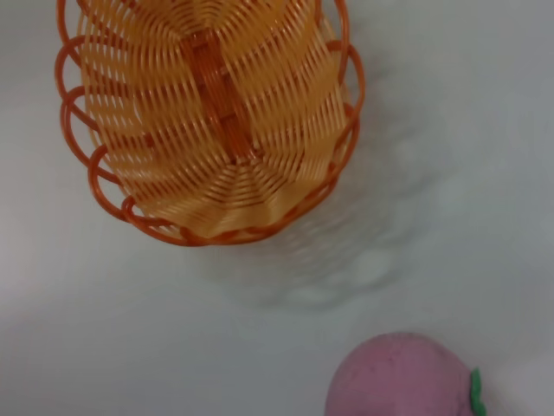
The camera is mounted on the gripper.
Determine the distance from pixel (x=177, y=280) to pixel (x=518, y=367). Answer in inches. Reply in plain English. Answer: Going straight from pixel (x=177, y=280) to pixel (x=518, y=367) covers 5.9 in.
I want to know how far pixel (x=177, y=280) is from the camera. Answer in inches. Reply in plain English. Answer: Relative to the camera, pixel (x=177, y=280) sits at a depth of 9.6 in.
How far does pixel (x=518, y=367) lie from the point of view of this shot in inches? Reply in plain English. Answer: The image puts pixel (x=518, y=367) at a depth of 8.4 in.
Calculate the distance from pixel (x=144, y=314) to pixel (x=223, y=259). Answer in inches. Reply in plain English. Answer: The distance separating pixel (x=144, y=314) and pixel (x=223, y=259) is roughly 1.7 in.
